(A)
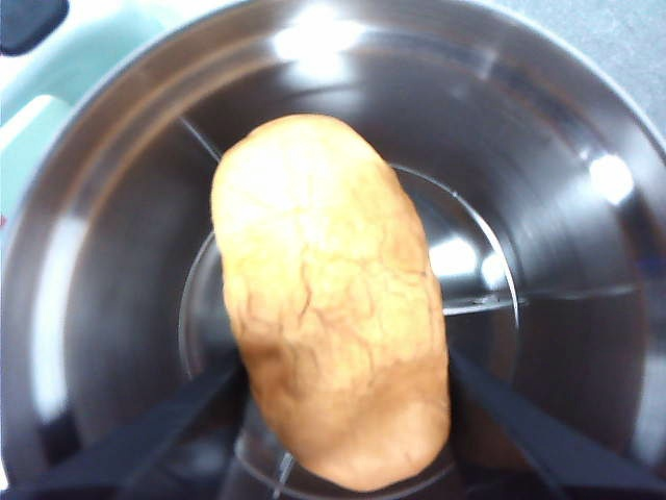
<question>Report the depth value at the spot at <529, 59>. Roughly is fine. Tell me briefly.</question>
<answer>I'd estimate 11 cm.</answer>
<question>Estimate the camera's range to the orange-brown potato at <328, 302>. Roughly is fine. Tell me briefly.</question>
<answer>Its depth is about 10 cm.</answer>
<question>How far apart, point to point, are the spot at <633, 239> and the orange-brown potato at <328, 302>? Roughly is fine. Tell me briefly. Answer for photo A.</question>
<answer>approx 8 cm</answer>
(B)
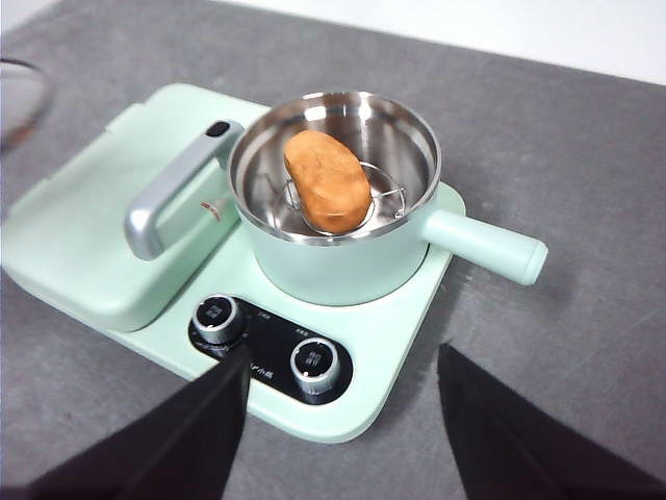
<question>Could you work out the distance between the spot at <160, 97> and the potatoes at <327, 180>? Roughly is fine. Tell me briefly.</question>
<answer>Just about 27 cm.</answer>
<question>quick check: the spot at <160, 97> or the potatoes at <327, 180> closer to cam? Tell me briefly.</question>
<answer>The potatoes at <327, 180>, by the look of it.</answer>
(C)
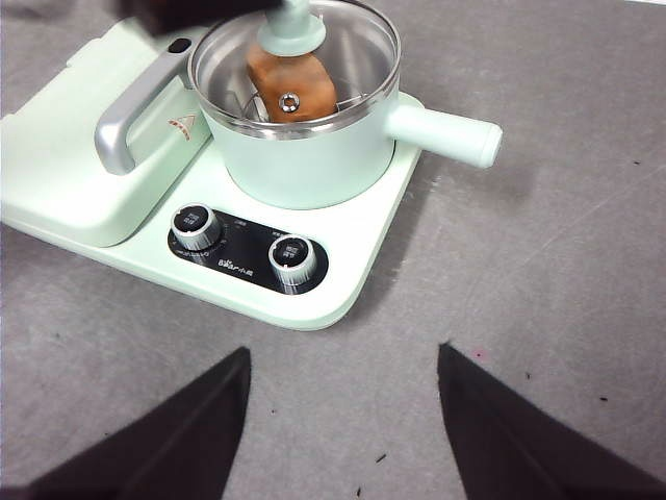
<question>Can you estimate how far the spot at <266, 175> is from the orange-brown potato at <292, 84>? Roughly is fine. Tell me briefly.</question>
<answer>Approximately 7 cm.</answer>
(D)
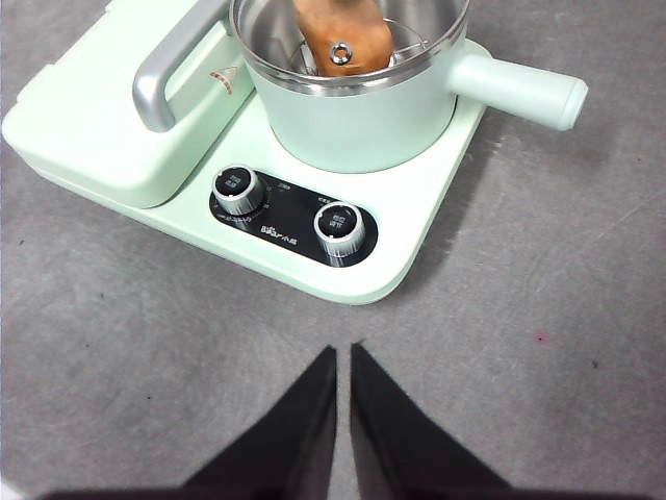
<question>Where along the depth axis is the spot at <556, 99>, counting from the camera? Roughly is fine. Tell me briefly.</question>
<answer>About 28 cm.</answer>
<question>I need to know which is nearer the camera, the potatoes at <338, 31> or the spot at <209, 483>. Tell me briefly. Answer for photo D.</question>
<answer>The spot at <209, 483> is nearer the lens.</answer>
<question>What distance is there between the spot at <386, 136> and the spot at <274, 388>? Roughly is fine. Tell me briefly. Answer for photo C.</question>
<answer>Best guess: 21 cm.</answer>
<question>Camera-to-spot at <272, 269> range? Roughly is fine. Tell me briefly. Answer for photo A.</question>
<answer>Somewhere near 10 cm.</answer>
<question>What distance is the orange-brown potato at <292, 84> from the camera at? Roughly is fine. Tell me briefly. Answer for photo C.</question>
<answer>The orange-brown potato at <292, 84> sits about 35 cm away.</answer>
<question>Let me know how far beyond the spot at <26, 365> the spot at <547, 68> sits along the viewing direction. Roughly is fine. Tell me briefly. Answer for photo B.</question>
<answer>Approximately 21 cm.</answer>
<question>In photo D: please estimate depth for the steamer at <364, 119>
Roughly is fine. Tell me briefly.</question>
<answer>It's about 30 cm away.</answer>
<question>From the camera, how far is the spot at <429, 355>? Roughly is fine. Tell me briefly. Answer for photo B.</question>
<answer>I'd estimate 40 cm.</answer>
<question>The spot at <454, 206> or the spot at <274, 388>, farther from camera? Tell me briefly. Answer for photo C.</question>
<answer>The spot at <454, 206> is the more distant one.</answer>
